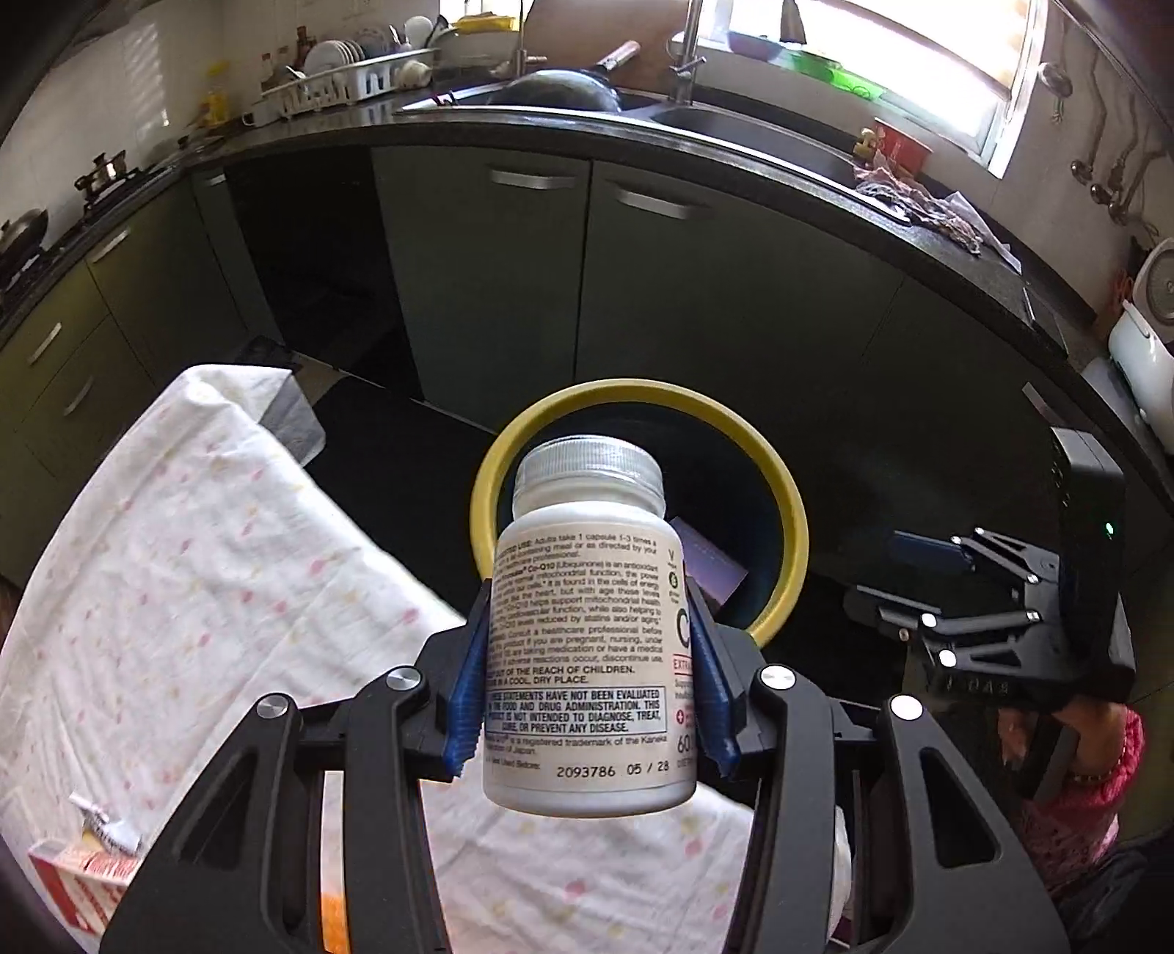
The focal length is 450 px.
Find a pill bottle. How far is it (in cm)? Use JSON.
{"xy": [588, 677], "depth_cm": 7.9}
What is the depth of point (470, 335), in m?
0.810
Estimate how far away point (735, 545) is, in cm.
36.1
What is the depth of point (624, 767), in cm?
7.1
